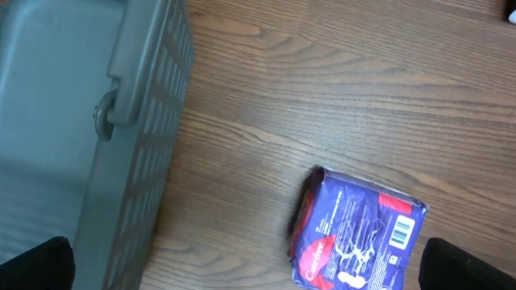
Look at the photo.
1. For alignment with the purple packet seen at (359, 221), would you move the gripper left or right?
Right!
2. how far forward along the approach axis is the basket seen at (39, 167) relative to the finger tips
Around 0.283 meters forward.
3. Determine the left-right offset of the basket seen at (39, 167) from the fingertips.
About 0.253 meters to the left.
4. Would moving the gripper 0.3 meters in its pointing direction leave it still before the purple packet seen at (359, 221)? True or false?
false
